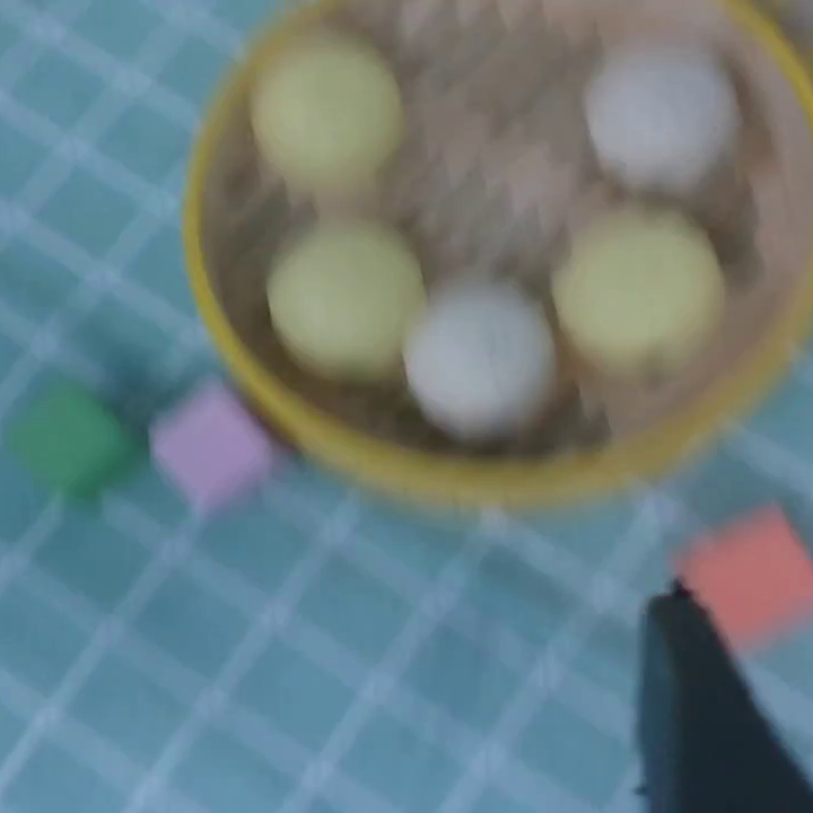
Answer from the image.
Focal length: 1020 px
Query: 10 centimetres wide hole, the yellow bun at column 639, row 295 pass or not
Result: Yes
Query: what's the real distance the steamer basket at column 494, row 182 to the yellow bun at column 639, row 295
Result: About 8.5 centimetres, straight-line.
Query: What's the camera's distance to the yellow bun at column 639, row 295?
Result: 36.6 centimetres from the camera.
